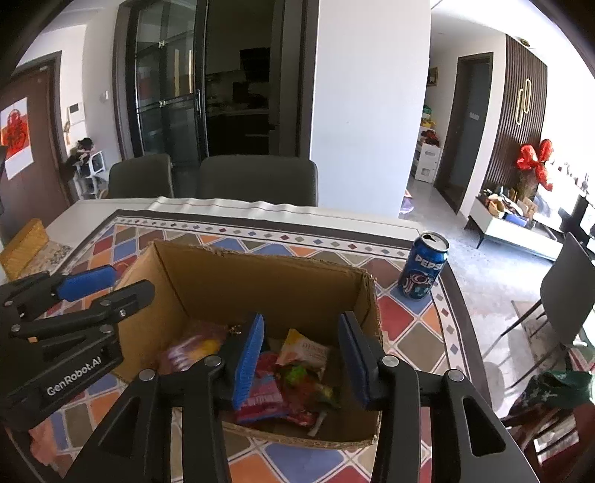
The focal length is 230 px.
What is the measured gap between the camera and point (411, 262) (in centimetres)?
33.8

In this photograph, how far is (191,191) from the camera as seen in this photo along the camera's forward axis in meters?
1.635

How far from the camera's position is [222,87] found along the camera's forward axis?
2.572 metres

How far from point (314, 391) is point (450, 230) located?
7.742ft

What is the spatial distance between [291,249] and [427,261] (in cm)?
25.8

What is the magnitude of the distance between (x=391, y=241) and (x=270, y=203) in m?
0.337

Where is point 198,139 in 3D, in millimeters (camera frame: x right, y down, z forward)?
(-698, -791, 1301)

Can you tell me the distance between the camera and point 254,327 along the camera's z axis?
3.89 inches

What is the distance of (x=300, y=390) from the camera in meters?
0.223

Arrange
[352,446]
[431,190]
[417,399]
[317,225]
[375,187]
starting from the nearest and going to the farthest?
[417,399], [352,446], [317,225], [375,187], [431,190]

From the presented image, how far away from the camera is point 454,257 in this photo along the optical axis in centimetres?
164.4

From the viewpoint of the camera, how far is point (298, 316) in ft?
0.829

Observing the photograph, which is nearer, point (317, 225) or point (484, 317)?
point (317, 225)

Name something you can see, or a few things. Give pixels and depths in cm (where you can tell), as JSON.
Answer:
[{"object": "open cardboard box", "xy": [259, 290], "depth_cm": 23.4}, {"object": "golden box", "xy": [26, 242]}, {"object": "red packet", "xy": [259, 396], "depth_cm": 19.0}, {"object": "blue Pepsi can", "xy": [424, 269], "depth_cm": 31.7}, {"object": "yellow-orange packet", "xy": [304, 351], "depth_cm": 24.4}]

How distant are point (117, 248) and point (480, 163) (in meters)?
2.804

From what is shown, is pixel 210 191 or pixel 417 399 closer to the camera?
pixel 417 399

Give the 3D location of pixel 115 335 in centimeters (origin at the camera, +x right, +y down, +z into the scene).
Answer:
(-8.4, 3.6, 7.4)

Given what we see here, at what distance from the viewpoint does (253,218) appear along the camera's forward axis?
1.778 ft
